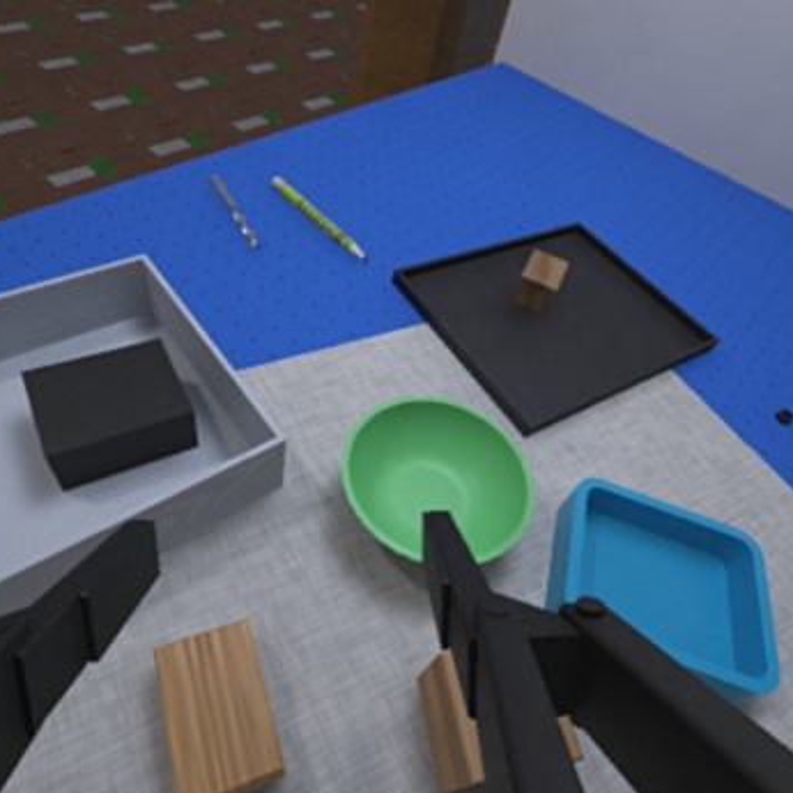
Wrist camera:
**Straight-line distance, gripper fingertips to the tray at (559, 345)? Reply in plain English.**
11.0 in away.

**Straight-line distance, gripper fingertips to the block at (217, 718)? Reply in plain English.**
3.7 in away.

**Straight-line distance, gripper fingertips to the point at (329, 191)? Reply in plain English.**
14.3 in away.

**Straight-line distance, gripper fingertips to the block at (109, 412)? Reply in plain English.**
5.8 in away.

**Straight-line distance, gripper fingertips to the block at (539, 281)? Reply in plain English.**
11.3 in away.

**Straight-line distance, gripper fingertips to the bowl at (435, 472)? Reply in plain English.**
6.3 in away.

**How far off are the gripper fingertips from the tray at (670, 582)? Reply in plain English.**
roughly 8.6 in

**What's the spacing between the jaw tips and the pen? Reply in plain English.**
12.4 in from the fingertips.

